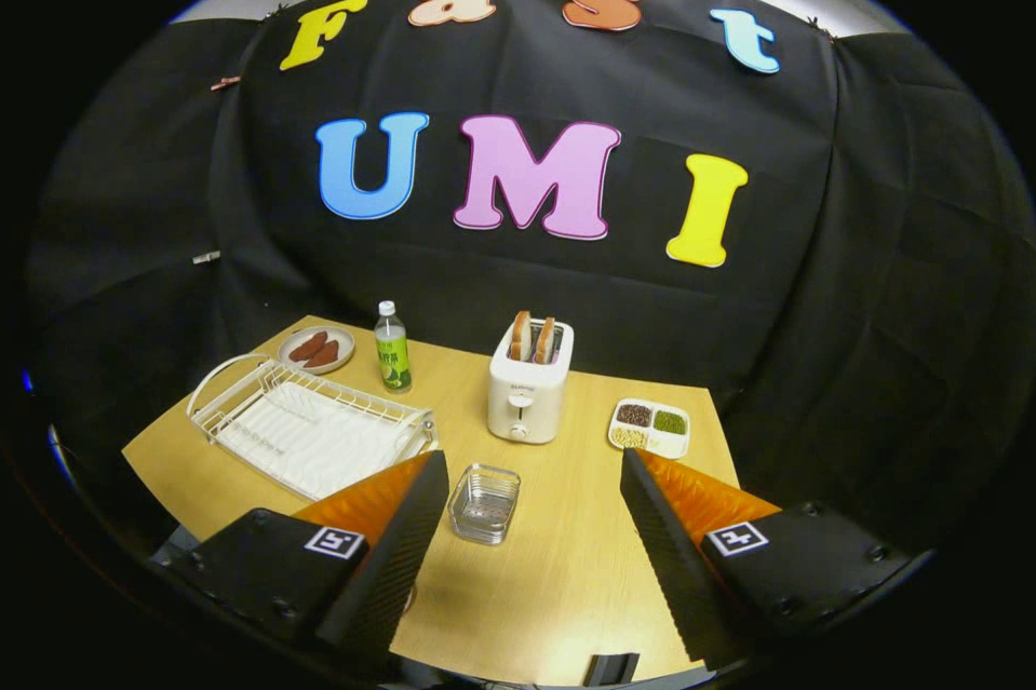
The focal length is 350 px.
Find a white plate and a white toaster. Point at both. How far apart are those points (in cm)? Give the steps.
White plate: pixel (303, 335), depth: about 76.1 cm
White toaster: pixel (524, 383), depth: about 50.9 cm
Difference across the image: about 58.9 cm
Depth difference = 76.1 - 50.9 = 25.2 cm
Total distance = sqrt(difference across the image^2 + depth difference^2) = sqrt(58.9^2 + 25.2^2) = 64.1 cm
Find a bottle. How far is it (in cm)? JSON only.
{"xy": [389, 332], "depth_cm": 59.9}
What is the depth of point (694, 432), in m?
0.599
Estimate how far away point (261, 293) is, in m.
0.897
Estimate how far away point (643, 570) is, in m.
0.325
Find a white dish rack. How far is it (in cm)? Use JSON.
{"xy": [318, 432], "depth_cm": 49.5}
